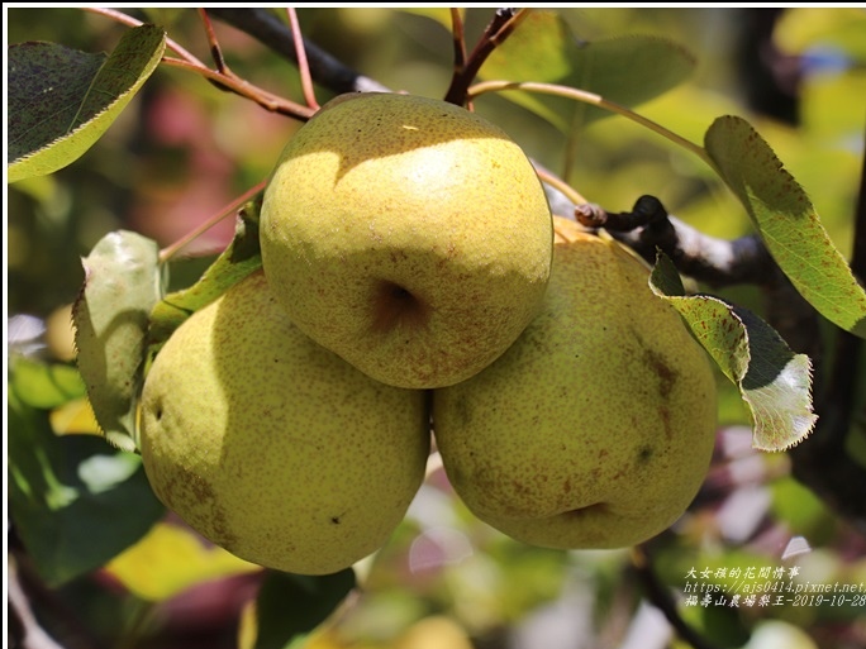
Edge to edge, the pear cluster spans 0.154 m.
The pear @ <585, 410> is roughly 0.086 m across.
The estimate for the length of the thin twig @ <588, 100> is 0.078 m.
